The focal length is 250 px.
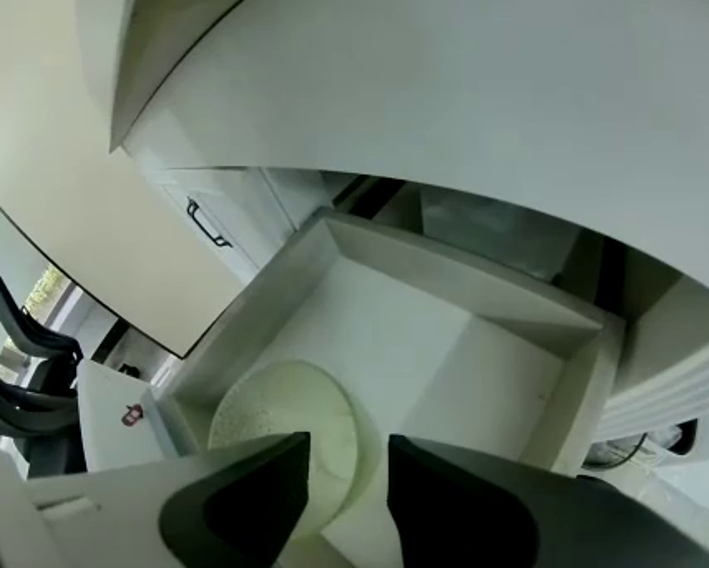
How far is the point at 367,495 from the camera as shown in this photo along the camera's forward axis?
14.4 cm

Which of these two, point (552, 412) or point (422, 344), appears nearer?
point (552, 412)

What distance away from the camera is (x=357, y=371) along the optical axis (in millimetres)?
199

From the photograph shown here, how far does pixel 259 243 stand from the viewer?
0.335 metres

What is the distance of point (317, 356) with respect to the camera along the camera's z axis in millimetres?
218

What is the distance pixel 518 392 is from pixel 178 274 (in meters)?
1.089

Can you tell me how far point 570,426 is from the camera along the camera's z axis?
0.089 meters

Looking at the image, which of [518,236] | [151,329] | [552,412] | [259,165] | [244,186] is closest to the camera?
[552,412]

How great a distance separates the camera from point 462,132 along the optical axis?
73 mm

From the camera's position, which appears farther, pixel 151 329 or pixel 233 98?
pixel 151 329

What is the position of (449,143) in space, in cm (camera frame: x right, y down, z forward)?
(3.3, -5.0, 8.0)

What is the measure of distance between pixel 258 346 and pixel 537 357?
24.3 centimetres

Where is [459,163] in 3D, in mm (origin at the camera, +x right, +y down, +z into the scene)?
(37, -44, 84)

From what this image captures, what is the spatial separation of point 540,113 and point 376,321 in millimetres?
185

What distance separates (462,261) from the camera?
0.529ft

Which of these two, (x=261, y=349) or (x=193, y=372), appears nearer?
(x=193, y=372)

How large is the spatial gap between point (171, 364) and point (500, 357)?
143.9cm

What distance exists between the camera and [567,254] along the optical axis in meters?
0.479

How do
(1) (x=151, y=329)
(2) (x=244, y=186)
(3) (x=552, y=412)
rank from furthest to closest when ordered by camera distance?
(1) (x=151, y=329) > (2) (x=244, y=186) > (3) (x=552, y=412)

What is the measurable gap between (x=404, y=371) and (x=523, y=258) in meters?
0.503

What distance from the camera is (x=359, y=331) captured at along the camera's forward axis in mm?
217

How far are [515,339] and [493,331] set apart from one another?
0.018 metres

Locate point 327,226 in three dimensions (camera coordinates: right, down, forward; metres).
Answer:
(-0.026, -0.056, 0.244)
